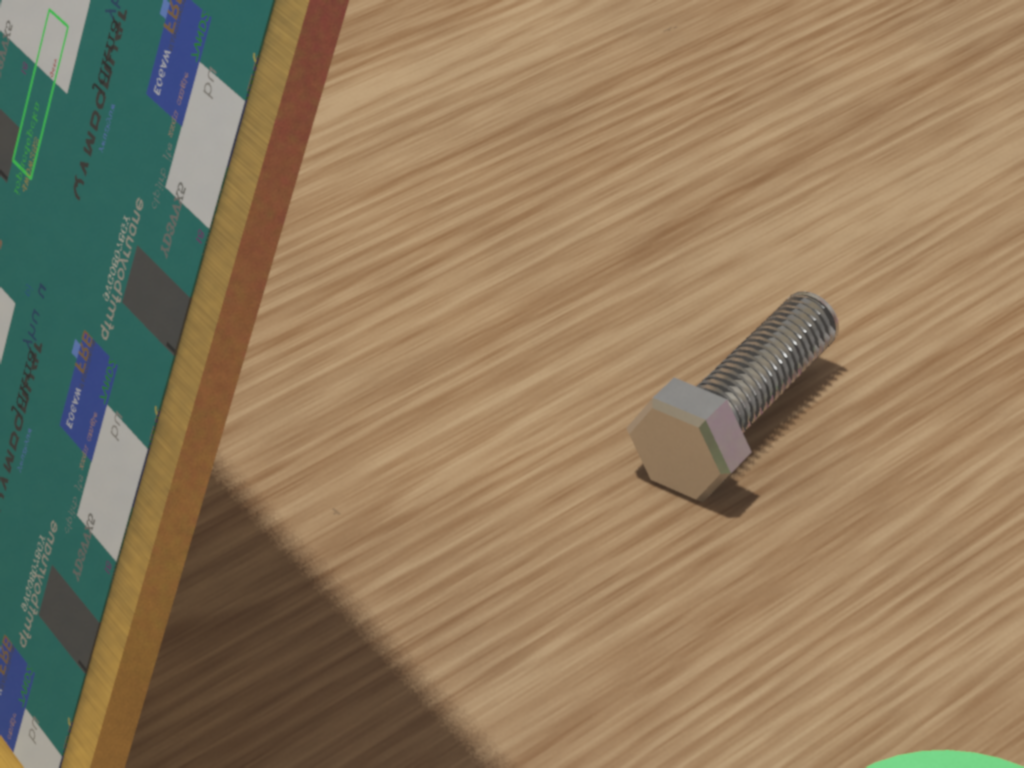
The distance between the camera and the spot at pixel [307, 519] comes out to 0.589 meters.
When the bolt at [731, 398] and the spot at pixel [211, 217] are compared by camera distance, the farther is the bolt at [731, 398].
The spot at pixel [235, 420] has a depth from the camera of 0.618 meters.
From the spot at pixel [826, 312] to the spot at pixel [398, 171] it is 0.143 meters.
